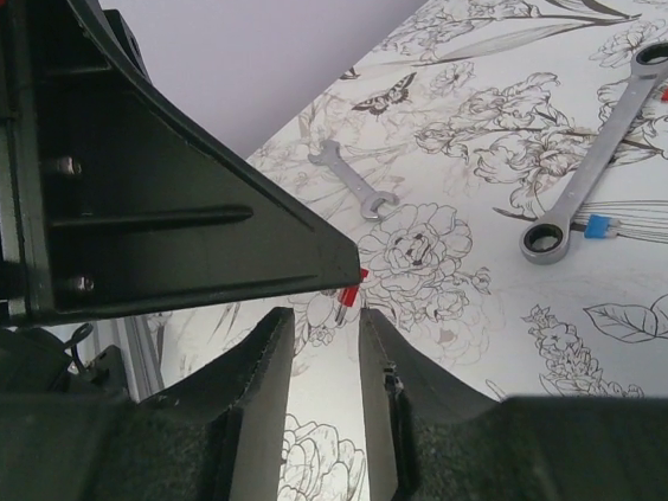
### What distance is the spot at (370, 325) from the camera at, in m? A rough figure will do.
0.12

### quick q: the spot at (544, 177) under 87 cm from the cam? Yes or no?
yes

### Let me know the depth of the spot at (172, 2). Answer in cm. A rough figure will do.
59

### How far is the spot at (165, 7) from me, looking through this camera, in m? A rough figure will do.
0.59

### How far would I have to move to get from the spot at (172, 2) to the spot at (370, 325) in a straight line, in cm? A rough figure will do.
61

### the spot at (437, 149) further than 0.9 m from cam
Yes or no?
no

